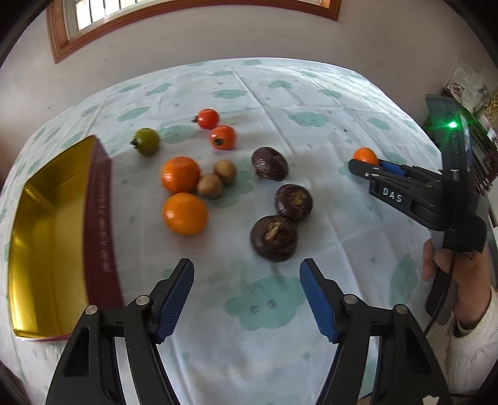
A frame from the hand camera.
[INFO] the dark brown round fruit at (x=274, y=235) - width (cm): 3.8
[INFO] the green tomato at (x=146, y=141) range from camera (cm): 20.1
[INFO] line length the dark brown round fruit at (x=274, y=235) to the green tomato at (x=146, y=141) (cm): 18.6
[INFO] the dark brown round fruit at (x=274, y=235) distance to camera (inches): 5.9
